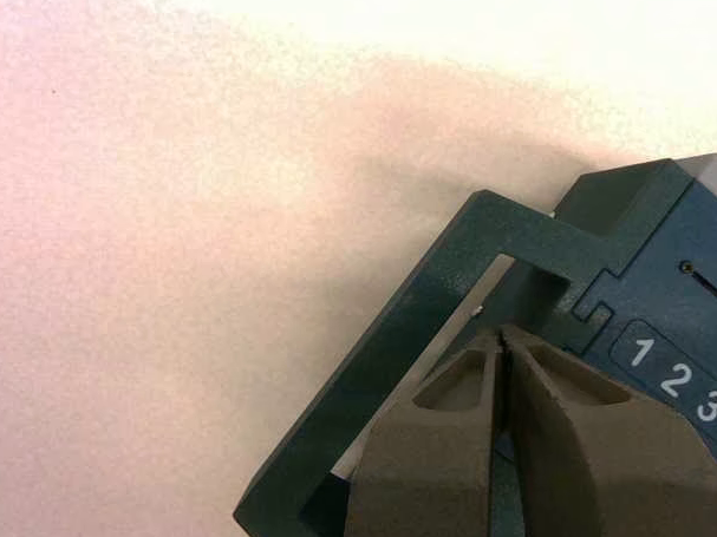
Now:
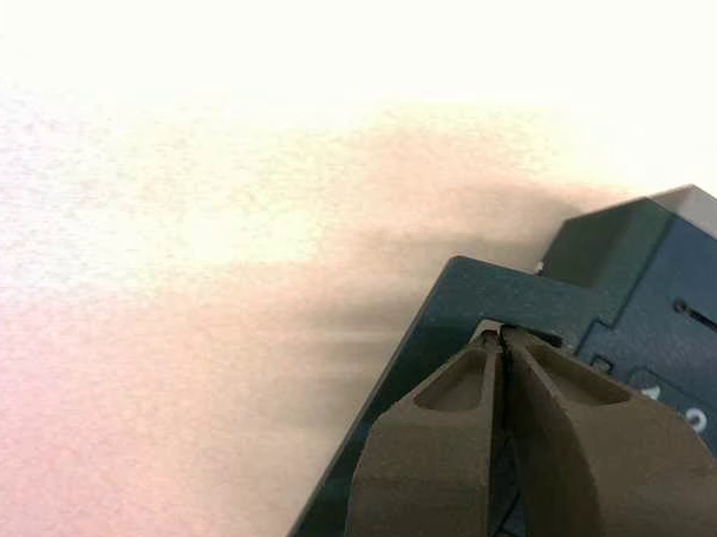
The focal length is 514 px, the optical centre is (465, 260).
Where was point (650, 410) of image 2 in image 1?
on the gripper
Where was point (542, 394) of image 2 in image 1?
on the gripper
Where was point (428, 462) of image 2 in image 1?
on the gripper
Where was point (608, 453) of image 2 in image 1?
on the gripper
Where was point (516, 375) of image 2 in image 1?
on the gripper
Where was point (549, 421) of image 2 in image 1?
on the gripper
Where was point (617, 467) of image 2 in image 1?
on the gripper
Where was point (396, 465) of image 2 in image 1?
on the gripper
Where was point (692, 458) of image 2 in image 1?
on the gripper
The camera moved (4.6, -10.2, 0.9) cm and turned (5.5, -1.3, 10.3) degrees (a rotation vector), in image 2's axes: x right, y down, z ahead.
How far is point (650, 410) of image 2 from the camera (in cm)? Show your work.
Same point in image 1: it moves with the camera, so can't triangulate
Estimated depth: about 8.5 cm
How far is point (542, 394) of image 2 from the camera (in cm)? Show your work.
Same point in image 1: it moves with the camera, so can't triangulate
Estimated depth: about 9.6 cm
